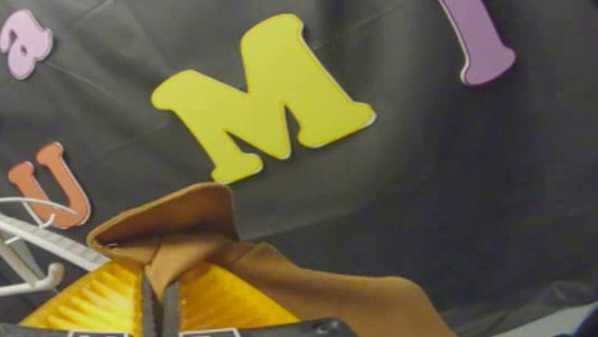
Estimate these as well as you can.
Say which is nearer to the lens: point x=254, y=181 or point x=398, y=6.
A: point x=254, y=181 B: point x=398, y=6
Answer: B: point x=398, y=6
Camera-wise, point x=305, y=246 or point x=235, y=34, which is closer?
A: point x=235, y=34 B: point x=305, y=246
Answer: A: point x=235, y=34
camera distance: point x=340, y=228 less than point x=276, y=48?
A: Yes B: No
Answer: B: No
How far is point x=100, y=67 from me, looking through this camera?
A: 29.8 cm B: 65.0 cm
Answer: B: 65.0 cm
